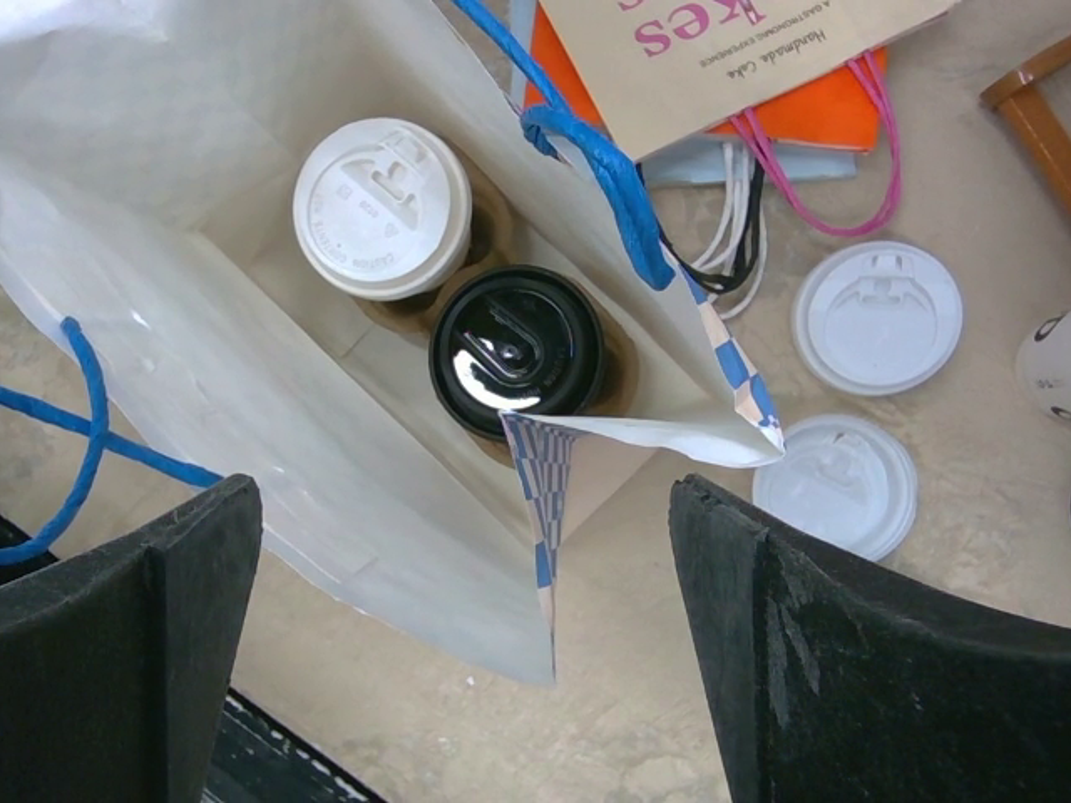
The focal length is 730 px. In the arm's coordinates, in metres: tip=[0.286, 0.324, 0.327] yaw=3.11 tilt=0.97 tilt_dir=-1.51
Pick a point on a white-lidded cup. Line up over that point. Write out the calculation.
White-lidded cup: at (382, 206)
Going straight down, the gripper lands at: (533, 472)
Gap right in the image ~ -0.067 m
Gap up in the image ~ 0.130 m
Image right, in the arm's axes = (cos(yaw), sin(yaw)) = (cos(3.11), sin(3.11)) = (-1.000, 0.032)
Image up, in the arm's axes = (-sin(yaw), cos(yaw)) = (-0.032, -1.000)
Move = gap right * image right + gap up * image up = -0.067 * (-1.000, 0.032) + 0.130 * (-0.032, -1.000) = (0.063, -0.132) m
New position = tip + move = (0.286, 0.324) + (0.063, -0.132) = (0.349, 0.192) m
Distance to move = sqrt(0.063**2 + (-0.132)**2) = 0.146 m
Lined up before the move (within 0.02 m)? 0.146 >= 0.02, so no
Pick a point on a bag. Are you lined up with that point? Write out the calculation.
Bag: at (168, 132)
Going straight down, the gripper lands at: (533, 472)
Gap right in the image ~ -0.151 m
Gap up in the image ~ 0.149 m
Image right, in the arm's axes = (cos(yaw), sin(yaw)) = (cos(3.11), sin(3.11)) = (-1.000, 0.032)
Image up, in the arm's axes = (-sin(yaw), cos(yaw)) = (-0.032, -1.000)
Move = gap right * image right + gap up * image up = -0.151 * (-1.000, 0.032) + 0.149 * (-0.032, -1.000) = (0.146, -0.154) m
New position = tip + move = (0.286, 0.324) + (0.146, -0.154) = (0.432, 0.170) m
Distance to move = sqrt(0.146**2 + (-0.154)**2) = 0.212 m
Lined up (within 0.02 m)? 0.212 >= 0.02, so no
